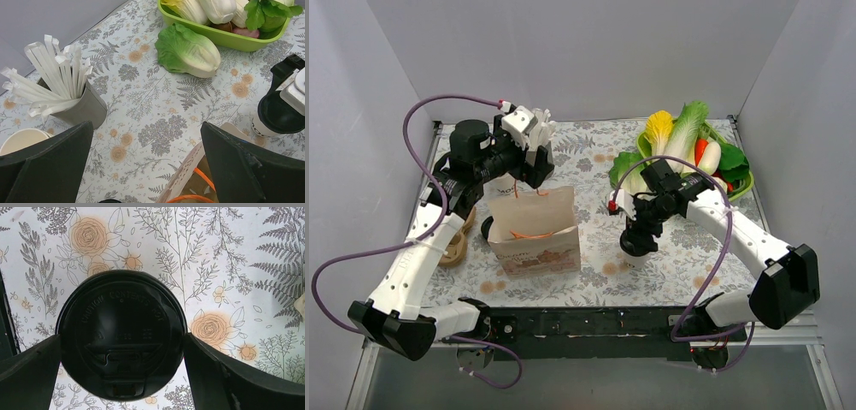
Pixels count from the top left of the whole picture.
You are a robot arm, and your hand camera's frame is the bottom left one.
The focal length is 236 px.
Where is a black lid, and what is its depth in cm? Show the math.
Position in the image: (121, 333)
Endpoints: (121, 270), (121, 401)
Apparent span = 401 - 270 = 131 px
Real span ~ 9.0 cm
Distance = focal length * real span / apparent span = 236 * 9.0 / 131 = 16.2 cm
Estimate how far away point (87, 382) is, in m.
0.161
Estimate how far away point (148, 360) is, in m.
0.156
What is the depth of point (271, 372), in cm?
28.4
